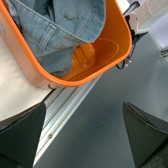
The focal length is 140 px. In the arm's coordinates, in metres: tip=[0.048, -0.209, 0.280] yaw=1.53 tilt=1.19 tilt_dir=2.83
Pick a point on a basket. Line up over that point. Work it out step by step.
Basket: at (119, 21)
Where the gripper would land: (30, 113)
Gap right in the image ≈ 0.172 m
Gap up in the image ≈ 0.246 m
Image right, in the arm's axes = (cos(yaw), sin(yaw)) = (cos(1.53), sin(1.53)) = (0.041, 0.999)
Image up, in the arm's axes = (-sin(yaw), cos(yaw)) = (-0.999, 0.041)
Move = gap right × image right + gap up × image up = 0.172 × (0.041, 0.999) + 0.246 × (-0.999, 0.041) = (-0.239, 0.182) m
Goal = tip + move = (0.048, -0.209) + (-0.239, 0.182) = (-0.191, -0.027) m
Distance to move = √((-0.239)² + 0.182²) = 0.300 m
Lined up already (within 0.02 m)? 0.300 ≥ 0.02, so no
